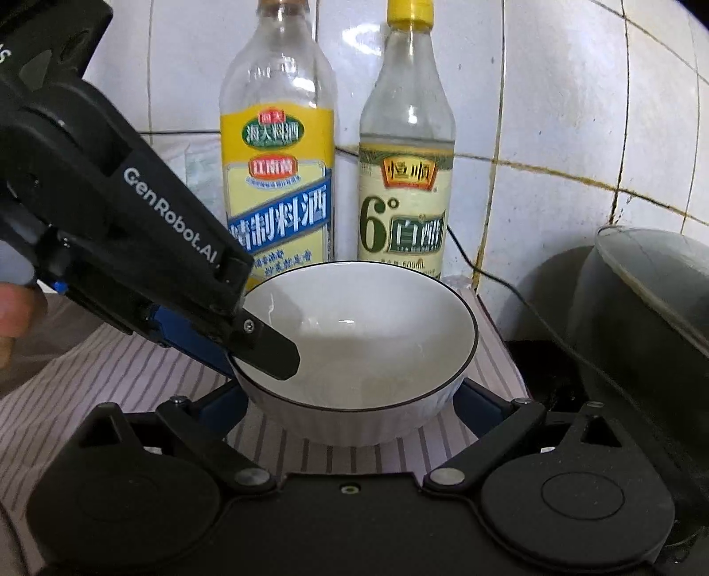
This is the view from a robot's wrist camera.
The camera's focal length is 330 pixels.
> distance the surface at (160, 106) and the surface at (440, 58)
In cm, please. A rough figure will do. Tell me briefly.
24 centimetres or so.
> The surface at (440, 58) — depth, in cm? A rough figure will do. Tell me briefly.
It's 20 centimetres away.
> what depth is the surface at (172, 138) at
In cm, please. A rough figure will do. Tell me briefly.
Depth: 23 centimetres.
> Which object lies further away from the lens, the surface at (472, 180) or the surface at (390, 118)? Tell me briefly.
the surface at (472, 180)
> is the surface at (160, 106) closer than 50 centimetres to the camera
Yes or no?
Yes
